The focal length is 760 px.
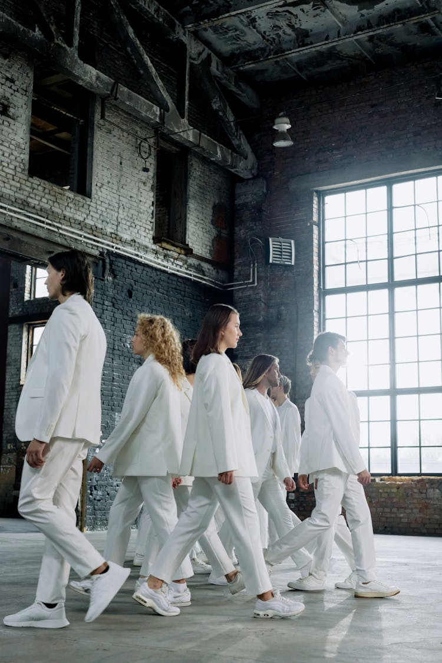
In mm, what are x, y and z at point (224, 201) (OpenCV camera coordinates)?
(71, -2419, 14195)

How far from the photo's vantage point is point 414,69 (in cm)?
1284

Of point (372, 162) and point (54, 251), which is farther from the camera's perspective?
point (372, 162)

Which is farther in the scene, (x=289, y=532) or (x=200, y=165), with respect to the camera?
(x=200, y=165)

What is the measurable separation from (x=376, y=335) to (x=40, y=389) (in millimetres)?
10057

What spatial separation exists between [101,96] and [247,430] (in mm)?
8331

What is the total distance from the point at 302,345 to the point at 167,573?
9.53m

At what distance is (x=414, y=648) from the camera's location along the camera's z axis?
3.08 m

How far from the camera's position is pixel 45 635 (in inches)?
126

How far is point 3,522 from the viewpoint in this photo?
42.6 feet

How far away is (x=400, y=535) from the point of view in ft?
37.2

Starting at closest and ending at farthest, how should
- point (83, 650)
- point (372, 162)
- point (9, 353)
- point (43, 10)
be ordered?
1. point (83, 650)
2. point (43, 10)
3. point (372, 162)
4. point (9, 353)

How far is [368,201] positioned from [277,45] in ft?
10.0

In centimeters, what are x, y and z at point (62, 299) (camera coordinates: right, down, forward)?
(-78, -16, 375)

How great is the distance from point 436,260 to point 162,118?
198 inches

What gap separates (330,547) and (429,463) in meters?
7.49

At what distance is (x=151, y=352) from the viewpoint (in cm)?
458

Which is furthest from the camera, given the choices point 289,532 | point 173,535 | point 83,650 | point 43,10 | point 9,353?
point 9,353

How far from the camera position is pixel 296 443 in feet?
27.0

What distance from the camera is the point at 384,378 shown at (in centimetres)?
1268

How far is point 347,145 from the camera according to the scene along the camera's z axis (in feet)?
43.8

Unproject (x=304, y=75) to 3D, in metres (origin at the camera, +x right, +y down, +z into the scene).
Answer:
(1.49, -4.58, 13.62)

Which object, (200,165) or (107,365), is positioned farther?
(200,165)
